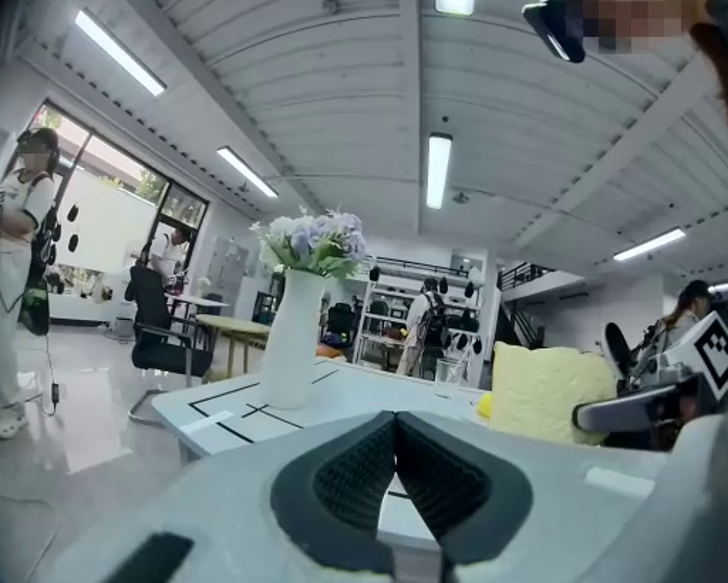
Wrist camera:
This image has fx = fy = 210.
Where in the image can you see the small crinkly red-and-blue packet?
no small crinkly red-and-blue packet in view
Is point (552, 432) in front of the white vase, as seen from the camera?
yes
